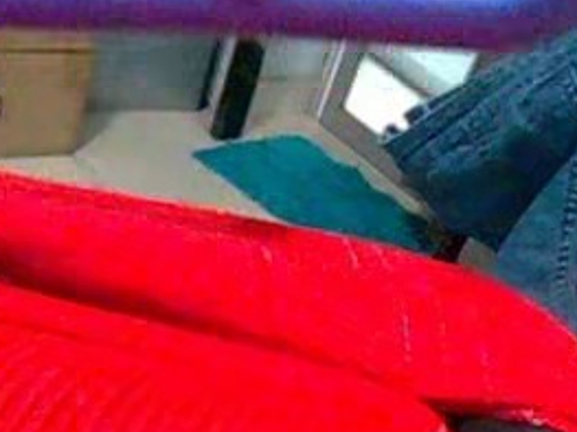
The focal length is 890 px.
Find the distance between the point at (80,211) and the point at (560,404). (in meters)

0.042 meters.

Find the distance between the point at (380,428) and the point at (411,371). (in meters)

0.006 meters.

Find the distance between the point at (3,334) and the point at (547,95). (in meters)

0.524 meters.

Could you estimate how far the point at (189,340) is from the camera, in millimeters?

65 millimeters.

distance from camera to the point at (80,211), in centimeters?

7.2 centimeters.

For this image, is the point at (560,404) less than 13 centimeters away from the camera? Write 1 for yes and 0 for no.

1

